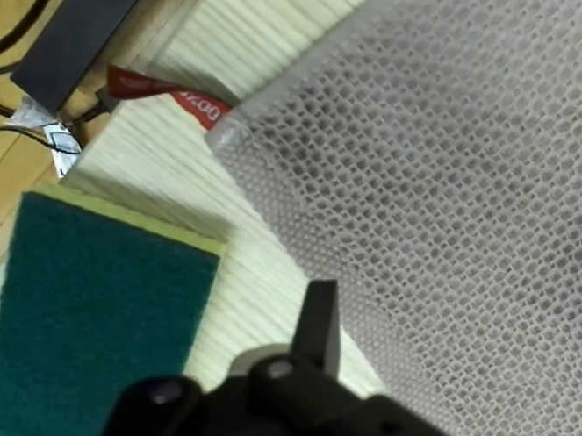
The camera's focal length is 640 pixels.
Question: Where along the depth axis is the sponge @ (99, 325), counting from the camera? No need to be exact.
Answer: 25 cm

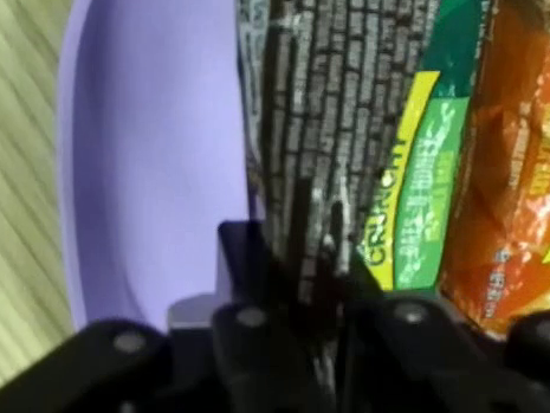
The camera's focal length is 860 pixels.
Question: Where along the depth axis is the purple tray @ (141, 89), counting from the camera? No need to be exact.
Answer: 22 cm

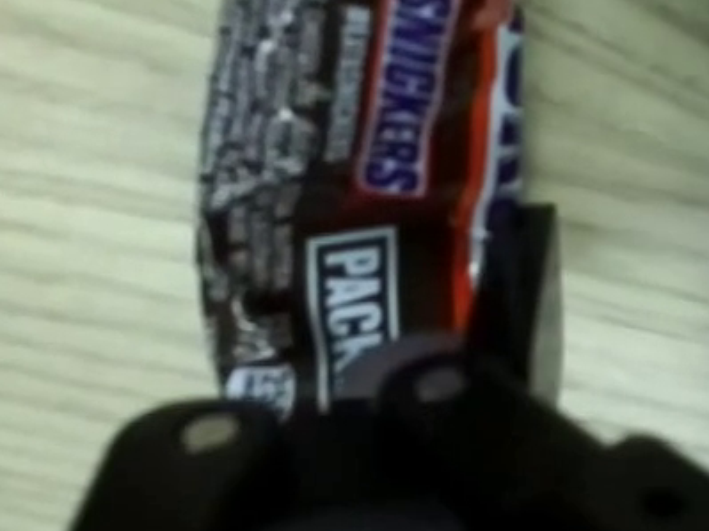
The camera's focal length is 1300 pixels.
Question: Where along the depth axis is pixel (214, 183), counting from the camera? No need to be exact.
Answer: 15 cm

